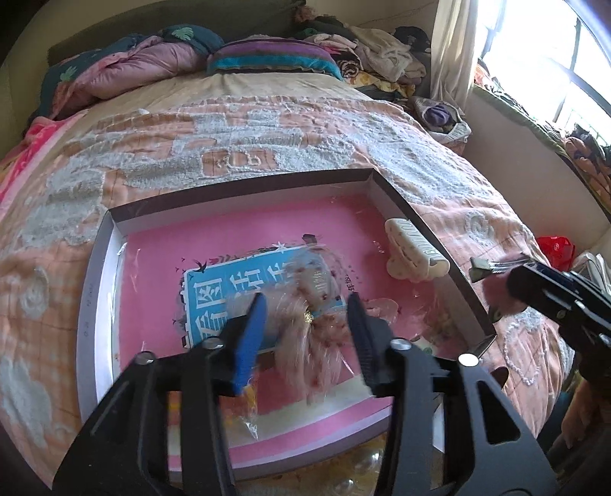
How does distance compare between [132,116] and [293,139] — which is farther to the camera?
[132,116]

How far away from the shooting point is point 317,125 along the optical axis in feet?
1.39

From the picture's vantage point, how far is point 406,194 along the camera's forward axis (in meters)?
0.30

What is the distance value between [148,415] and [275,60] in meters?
1.12

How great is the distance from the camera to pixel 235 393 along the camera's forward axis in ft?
0.20

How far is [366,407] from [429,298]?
11.5 centimetres

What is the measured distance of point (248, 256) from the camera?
20.1 cm

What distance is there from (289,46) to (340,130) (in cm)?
77.2

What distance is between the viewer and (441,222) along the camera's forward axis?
0.26 m

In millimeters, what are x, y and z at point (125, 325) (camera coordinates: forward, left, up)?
(142, 146, -67)

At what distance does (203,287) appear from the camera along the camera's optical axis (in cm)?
17.6

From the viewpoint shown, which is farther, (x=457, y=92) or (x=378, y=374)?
(x=457, y=92)

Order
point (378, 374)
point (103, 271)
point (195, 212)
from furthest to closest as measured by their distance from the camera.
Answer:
1. point (195, 212)
2. point (103, 271)
3. point (378, 374)

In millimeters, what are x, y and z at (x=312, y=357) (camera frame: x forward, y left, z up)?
(134, -5, -71)

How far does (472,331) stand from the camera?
155 millimetres

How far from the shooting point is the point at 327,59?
864 mm

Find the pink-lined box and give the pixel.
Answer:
[95, 267]

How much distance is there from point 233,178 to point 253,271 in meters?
0.14
